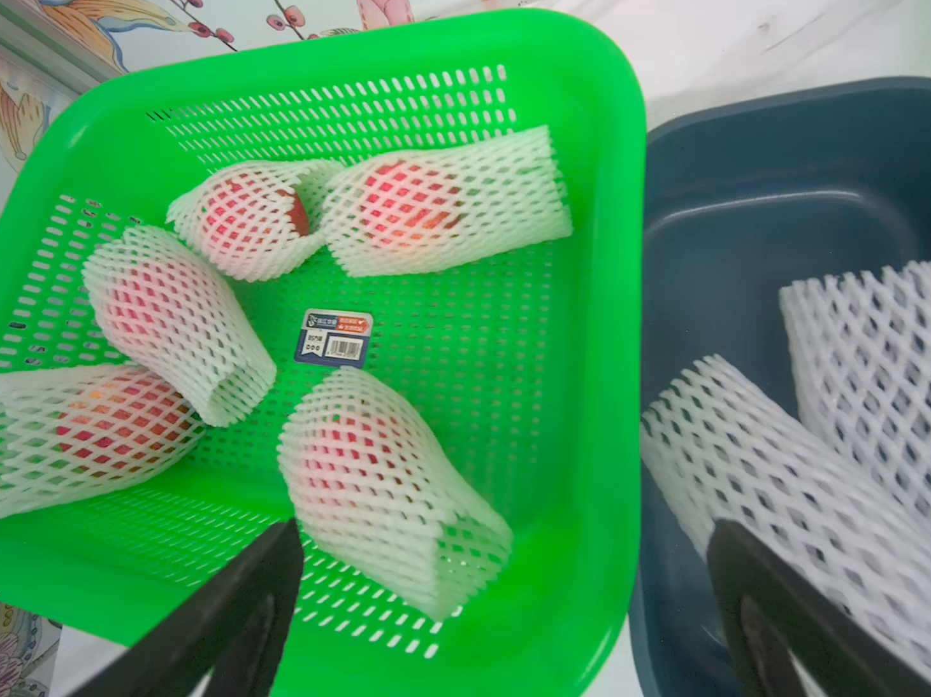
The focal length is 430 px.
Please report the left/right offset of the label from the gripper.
left by 11.2 centimeters
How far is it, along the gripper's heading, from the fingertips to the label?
about 17.9 centimeters
